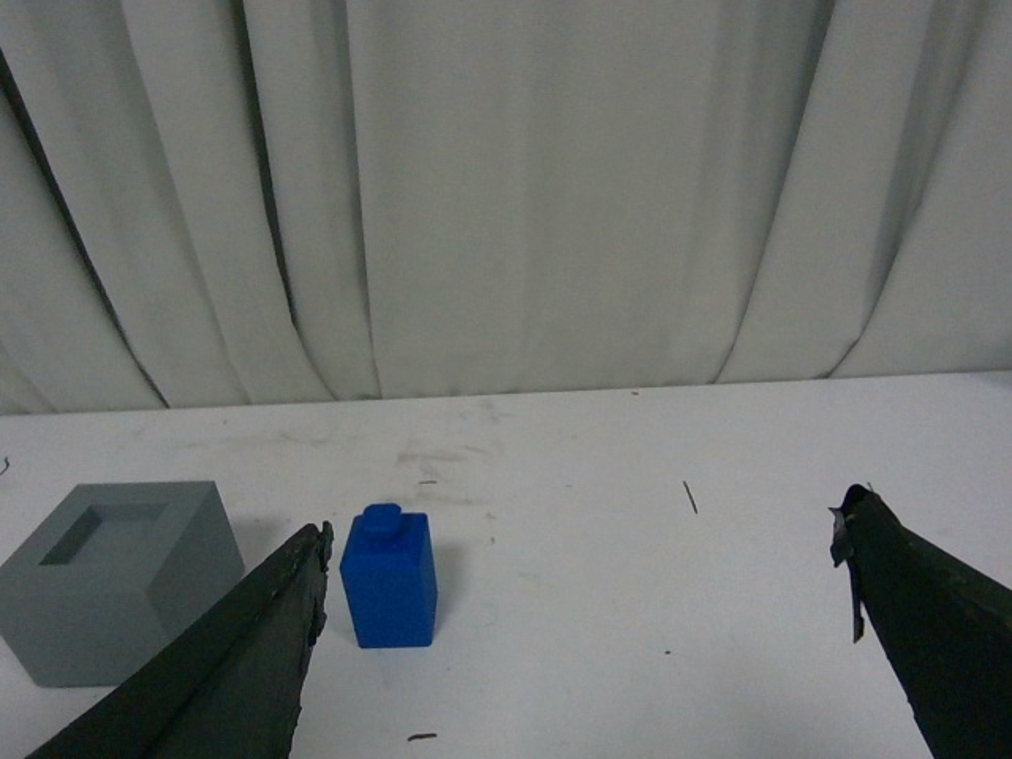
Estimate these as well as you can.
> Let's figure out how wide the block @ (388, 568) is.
It's about 0.052 m across.
